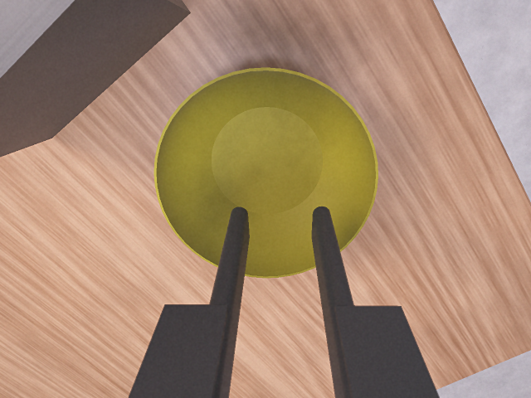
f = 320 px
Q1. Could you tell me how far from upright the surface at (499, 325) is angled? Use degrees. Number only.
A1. 90

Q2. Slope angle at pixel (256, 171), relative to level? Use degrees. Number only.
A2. 0

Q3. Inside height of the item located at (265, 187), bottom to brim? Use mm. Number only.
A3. 40

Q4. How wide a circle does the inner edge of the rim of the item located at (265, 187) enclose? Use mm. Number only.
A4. 113

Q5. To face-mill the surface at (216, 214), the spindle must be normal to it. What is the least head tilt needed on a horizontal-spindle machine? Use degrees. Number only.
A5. 40

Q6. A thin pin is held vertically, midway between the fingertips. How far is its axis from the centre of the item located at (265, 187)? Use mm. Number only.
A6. 8

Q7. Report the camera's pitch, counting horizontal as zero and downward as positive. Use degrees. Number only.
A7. 66

